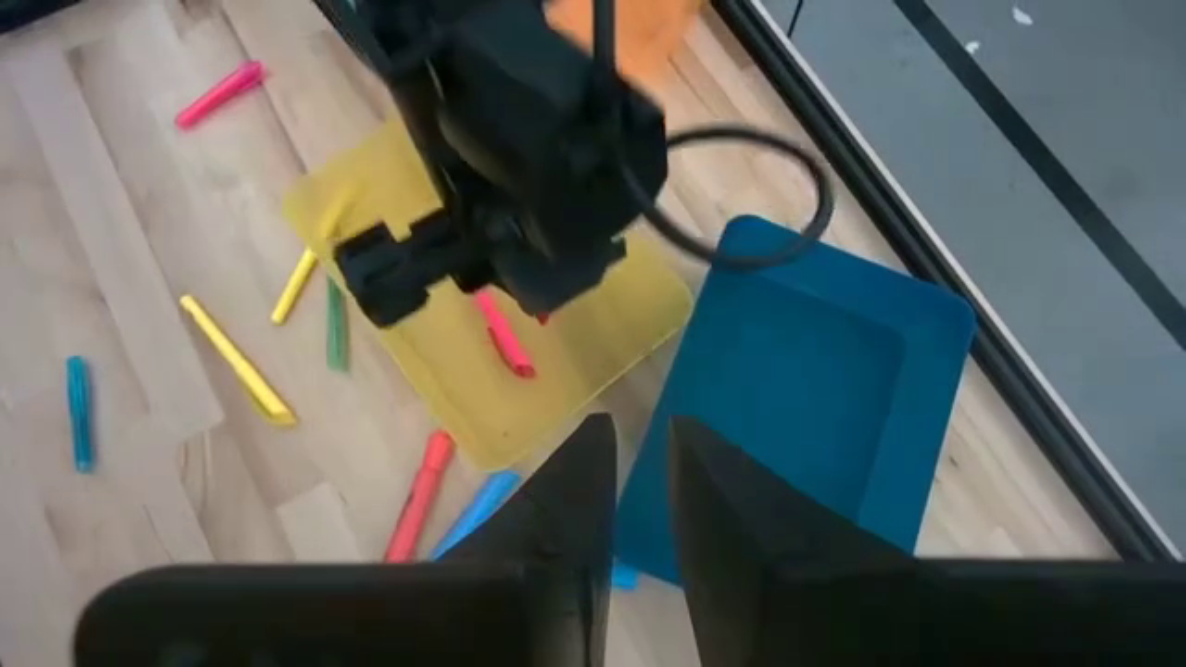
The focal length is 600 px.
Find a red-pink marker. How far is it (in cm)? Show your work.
Position in the image: (245, 76)
Edges: (176, 121), (262, 66)
Size in the image = √((262 - 176)² + (121 - 66)²) = 102 px
Actual size ≈ 8.6 cm
Distance from the camera = focal length · actual size / size in the image = 600 · 8.6 / 102 = 50.6 cm
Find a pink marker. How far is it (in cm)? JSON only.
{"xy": [512, 352], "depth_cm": 45.8}
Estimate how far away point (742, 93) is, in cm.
53.1
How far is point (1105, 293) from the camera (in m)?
1.417
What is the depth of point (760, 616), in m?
0.064
